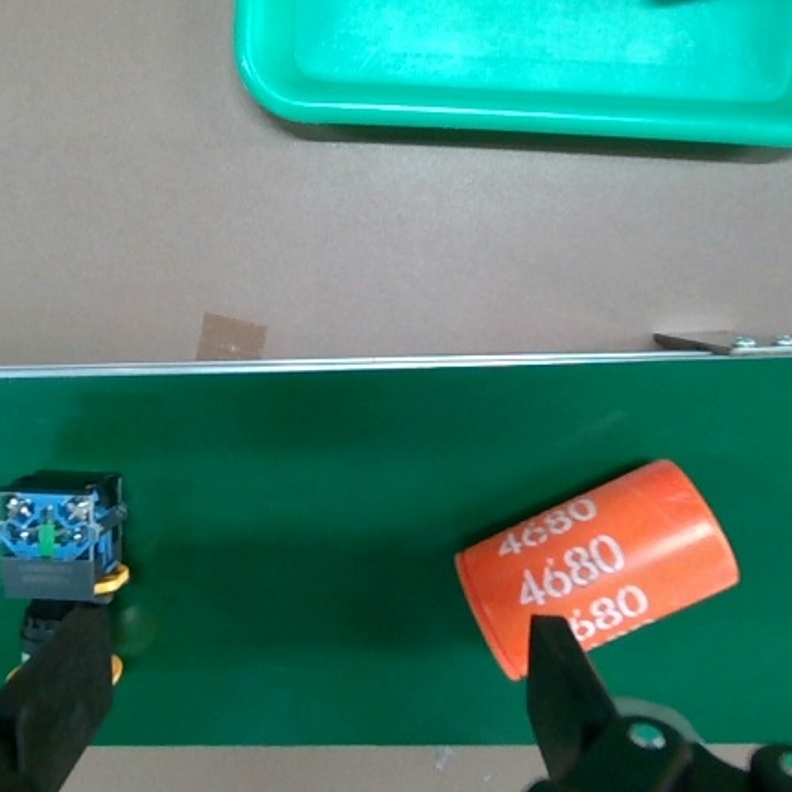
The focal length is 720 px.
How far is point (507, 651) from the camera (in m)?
0.231
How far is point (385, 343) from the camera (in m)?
0.322
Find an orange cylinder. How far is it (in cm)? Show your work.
Location: (599, 564)
Edges: (476, 620), (713, 515)
Size in the image = sqrt((713 - 476)**2 + (620 - 515)**2) = 259 px
Real size ~ 8.5 cm
Distance = focal length * real size / size in the image = 720 * 8.5 / 259 = 23.6 cm
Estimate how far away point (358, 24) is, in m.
0.301
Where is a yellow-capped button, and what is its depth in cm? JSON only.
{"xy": [56, 546], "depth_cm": 24.3}
